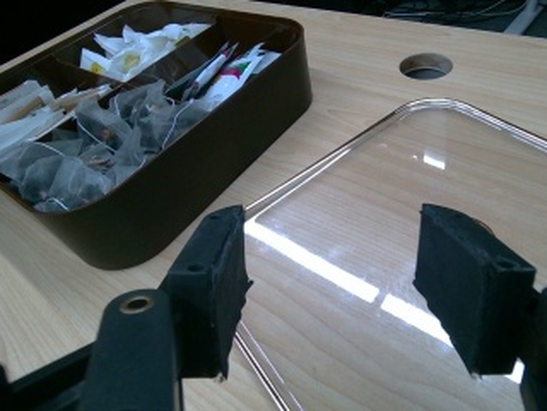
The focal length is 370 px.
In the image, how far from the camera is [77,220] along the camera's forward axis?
22.1 cm

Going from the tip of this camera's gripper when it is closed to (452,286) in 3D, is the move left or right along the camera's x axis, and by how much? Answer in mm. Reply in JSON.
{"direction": "right", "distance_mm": 23}

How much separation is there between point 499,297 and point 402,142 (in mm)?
238

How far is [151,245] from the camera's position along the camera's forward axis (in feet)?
0.841

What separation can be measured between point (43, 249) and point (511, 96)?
0.394m

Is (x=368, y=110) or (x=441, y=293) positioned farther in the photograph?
(x=368, y=110)

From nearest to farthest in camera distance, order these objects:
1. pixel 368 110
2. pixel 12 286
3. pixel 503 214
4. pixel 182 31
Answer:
pixel 503 214, pixel 12 286, pixel 368 110, pixel 182 31

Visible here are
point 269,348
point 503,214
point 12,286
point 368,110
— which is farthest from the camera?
point 368,110

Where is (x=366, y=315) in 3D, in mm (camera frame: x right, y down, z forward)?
(52, 61, 203)

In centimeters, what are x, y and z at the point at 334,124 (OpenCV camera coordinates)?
(5.3, -7.1, 32.1)

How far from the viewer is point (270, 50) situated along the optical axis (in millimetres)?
351

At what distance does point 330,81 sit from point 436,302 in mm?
315

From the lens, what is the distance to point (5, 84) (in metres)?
0.370

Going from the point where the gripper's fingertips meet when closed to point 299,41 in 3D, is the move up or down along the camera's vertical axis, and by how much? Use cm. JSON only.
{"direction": "up", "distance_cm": 13.9}

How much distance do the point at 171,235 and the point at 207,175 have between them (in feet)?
0.160

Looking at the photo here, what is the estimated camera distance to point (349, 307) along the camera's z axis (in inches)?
8.23

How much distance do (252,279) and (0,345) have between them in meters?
0.162

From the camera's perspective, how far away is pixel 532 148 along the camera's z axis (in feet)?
0.842

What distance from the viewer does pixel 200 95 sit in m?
0.321

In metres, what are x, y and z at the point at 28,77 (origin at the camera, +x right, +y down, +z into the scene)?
(-0.241, -0.126, 0.382)

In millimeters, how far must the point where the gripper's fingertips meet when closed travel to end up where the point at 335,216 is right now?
145

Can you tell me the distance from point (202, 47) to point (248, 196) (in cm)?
18.7

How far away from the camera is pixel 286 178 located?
11.35 inches

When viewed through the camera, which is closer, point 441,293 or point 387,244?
point 441,293

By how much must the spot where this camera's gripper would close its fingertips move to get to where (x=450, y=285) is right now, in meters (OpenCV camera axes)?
(0.023, 0.012, -0.030)

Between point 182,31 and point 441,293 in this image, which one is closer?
point 441,293

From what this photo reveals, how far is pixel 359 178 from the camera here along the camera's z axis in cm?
27.2
